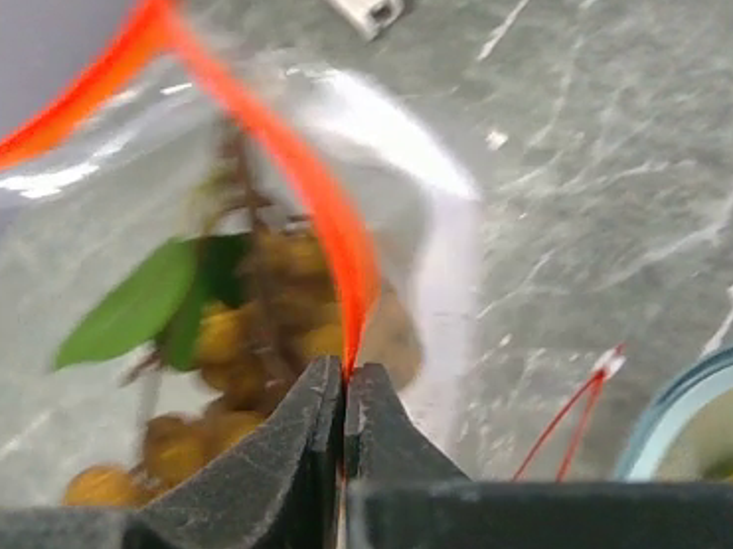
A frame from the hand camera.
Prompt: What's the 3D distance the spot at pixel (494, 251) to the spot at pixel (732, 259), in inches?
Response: about 5.4in

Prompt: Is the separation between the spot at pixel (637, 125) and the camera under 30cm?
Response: no

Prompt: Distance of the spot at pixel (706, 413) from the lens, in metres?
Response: about 0.274m

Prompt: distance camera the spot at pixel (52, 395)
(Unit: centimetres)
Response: about 57.2cm

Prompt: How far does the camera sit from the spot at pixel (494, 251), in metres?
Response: about 0.487m

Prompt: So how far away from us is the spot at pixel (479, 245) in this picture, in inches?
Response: about 19.3in

